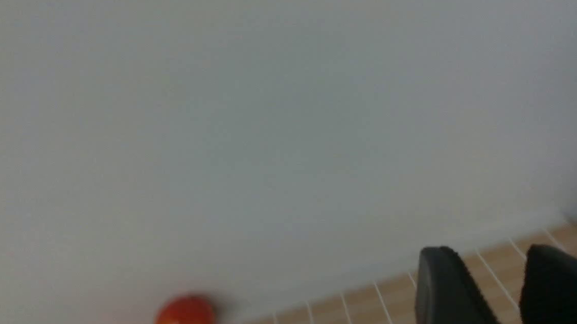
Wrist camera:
How far does pixel (220,123) lie from the point of view of this shot?
A: 280 millimetres B: 154 millimetres C: 84 millimetres D: 509 millimetres
D

Judging from the image, how far is pixel (223,271) from pixel (318,144)?
A: 473 millimetres B: 995 millimetres C: 107 millimetres D: 225 millimetres
D

Of pixel (223,271) and pixel (175,73), is the latter farther from the camera?
A: Yes B: No
B

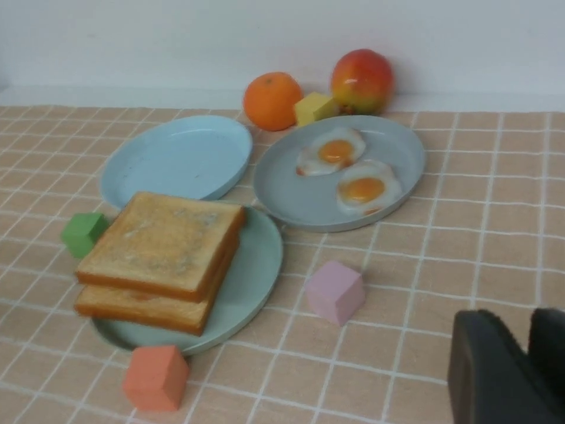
How far does pixel (88,355) lie from the point of view of this shot?
A: 479 millimetres B: 258 millimetres
A

Judging from the image, how far is pixel (285,132) from pixel (106,23)?
A: 329 millimetres B: 156 millimetres
A

Of pixel (106,23) and pixel (327,309), is the latter farther from the camera?
A: Yes B: No
B

